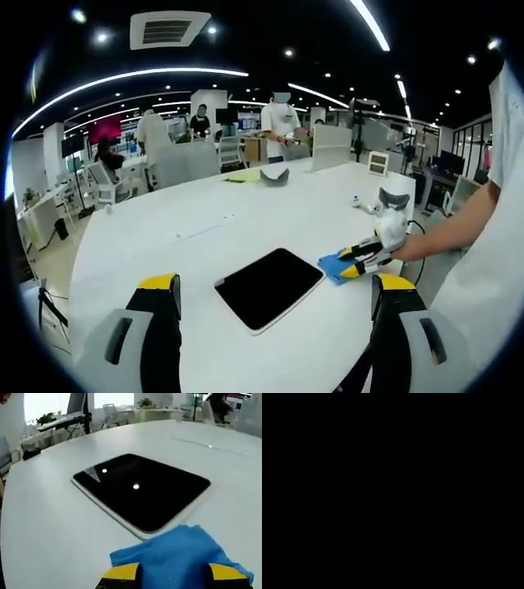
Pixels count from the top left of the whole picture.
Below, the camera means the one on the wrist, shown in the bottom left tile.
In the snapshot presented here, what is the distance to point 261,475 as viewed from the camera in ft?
0.817

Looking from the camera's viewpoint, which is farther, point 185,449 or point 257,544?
point 185,449

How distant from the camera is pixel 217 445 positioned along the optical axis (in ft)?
1.470

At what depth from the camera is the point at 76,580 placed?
12.2 cm

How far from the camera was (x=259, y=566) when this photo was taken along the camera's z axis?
95mm

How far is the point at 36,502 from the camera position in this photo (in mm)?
249

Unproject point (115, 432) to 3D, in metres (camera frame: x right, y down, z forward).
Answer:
(-0.087, -0.279, 0.701)

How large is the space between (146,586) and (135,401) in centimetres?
614.0

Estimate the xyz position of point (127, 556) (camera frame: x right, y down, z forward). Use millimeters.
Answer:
(-5, 59, 130)

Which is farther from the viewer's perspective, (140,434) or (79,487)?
(140,434)

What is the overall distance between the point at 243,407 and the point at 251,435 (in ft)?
0.813

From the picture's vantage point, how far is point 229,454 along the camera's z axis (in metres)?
0.362

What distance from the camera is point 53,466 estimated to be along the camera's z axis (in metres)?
0.399

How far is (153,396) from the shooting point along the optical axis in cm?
540.7

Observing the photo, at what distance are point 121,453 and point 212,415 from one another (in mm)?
1867

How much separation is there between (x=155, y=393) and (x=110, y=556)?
6762 mm

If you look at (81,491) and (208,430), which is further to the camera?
(208,430)

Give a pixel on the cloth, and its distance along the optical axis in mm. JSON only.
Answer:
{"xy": [175, 580], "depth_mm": 91}
